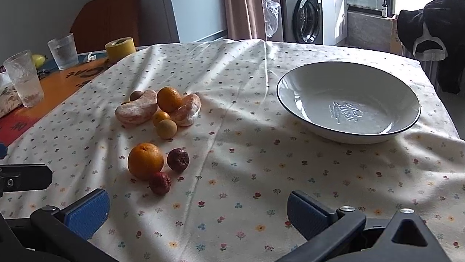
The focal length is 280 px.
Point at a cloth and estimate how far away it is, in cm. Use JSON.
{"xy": [221, 214], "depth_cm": 25.6}
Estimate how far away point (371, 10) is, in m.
2.244
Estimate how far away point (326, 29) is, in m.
2.122
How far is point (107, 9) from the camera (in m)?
1.264
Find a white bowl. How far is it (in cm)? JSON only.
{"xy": [353, 103], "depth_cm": 36.1}
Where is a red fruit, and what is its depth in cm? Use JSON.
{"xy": [159, 180], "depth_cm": 28.5}
